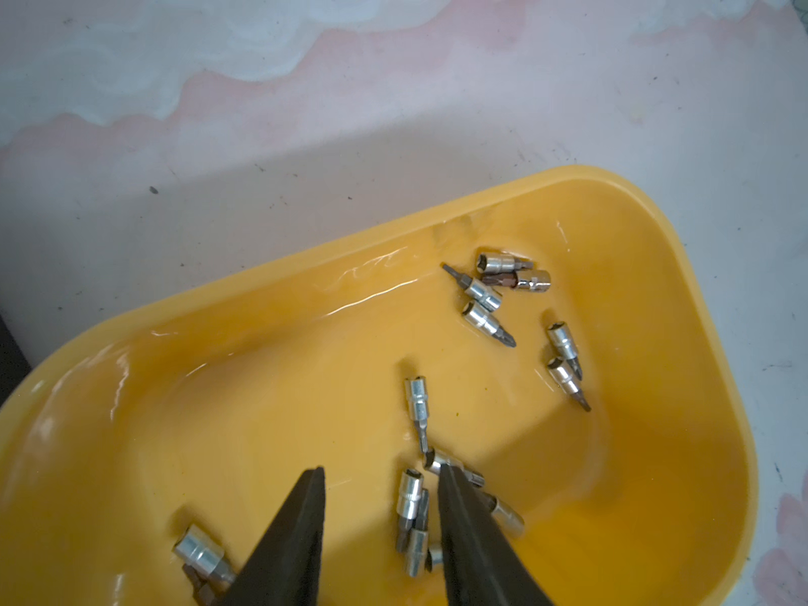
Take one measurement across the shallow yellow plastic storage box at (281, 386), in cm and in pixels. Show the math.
Actual size ≈ 23.7 cm
Edges: (19, 386), (734, 386)
Size in pixels = 734 - 19 = 715 px
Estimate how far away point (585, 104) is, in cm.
22.2
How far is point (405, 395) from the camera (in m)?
0.168
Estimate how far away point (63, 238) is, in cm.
14.4
